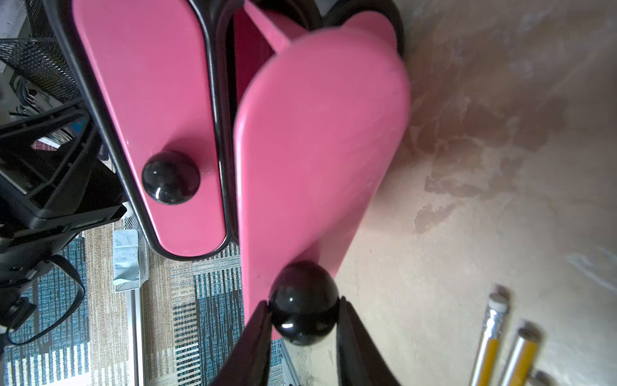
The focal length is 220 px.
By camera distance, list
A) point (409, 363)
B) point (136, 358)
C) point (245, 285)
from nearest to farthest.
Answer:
point (245, 285) < point (409, 363) < point (136, 358)

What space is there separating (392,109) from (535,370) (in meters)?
0.130

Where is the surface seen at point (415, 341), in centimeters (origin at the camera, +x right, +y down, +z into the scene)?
(8.1, 10.5, 16.7)

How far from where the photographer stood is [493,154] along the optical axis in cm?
10.8

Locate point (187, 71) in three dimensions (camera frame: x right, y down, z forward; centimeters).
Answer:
(-6.5, -6.0, 11.4)

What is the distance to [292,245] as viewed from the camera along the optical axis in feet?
0.306

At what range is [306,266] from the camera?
94mm

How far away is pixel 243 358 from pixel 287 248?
3.9 cm

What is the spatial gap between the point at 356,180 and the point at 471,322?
4.52 inches

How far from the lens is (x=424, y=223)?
0.489 feet

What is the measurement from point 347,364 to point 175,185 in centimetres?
12.2

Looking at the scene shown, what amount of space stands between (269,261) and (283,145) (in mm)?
54

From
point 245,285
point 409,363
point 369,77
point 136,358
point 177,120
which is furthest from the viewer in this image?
point 136,358

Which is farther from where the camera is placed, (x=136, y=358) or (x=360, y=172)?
(x=136, y=358)

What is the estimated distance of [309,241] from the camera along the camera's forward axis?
0.308 feet

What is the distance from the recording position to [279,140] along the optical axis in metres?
0.062

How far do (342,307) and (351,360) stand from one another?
1.9 centimetres

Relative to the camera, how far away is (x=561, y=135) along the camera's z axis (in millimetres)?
86

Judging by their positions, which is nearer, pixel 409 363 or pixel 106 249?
pixel 409 363

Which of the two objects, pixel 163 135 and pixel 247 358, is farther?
pixel 163 135

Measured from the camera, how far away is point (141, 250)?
0.547m

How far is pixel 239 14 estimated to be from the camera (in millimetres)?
114

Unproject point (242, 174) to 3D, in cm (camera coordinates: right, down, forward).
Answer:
(-2.1, -0.5, 6.8)
